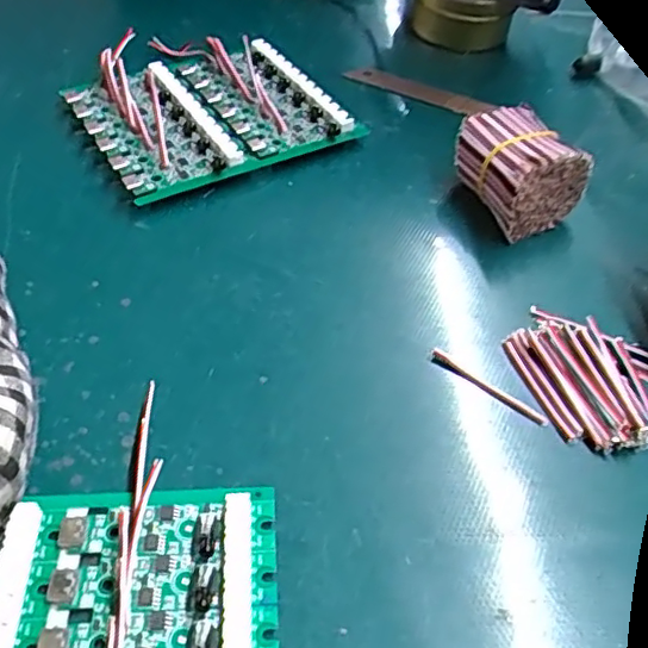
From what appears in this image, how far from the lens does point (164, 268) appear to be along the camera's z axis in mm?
286

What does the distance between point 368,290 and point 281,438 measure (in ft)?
0.265

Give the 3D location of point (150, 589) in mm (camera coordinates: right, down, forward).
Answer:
(-49, 76, 193)

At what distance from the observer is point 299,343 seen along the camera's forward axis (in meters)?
0.261

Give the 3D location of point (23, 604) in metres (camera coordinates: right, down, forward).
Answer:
(-0.084, 0.078, 0.188)

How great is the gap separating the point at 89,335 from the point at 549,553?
0.179 m

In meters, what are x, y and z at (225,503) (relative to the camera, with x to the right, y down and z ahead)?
(-0.030, 0.055, 0.208)

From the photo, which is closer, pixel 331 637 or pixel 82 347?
pixel 331 637

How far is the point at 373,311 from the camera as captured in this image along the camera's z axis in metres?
0.273

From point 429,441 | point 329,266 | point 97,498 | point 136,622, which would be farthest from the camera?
point 329,266

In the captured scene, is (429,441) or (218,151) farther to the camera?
(218,151)

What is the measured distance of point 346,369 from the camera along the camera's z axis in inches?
9.90

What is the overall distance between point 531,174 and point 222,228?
13.6 centimetres

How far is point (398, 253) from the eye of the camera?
297 millimetres

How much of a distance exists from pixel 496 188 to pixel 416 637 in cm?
18.9

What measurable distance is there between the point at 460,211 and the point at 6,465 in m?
0.226

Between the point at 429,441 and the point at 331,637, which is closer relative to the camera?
the point at 331,637

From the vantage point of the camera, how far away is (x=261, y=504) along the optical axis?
8.34 inches

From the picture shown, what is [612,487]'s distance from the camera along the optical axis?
0.739 feet

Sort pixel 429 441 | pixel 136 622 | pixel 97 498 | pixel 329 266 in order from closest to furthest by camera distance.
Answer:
pixel 136 622, pixel 97 498, pixel 429 441, pixel 329 266

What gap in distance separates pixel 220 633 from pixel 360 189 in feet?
0.698

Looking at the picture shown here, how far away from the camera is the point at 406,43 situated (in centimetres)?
42.2

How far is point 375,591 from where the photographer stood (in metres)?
0.199
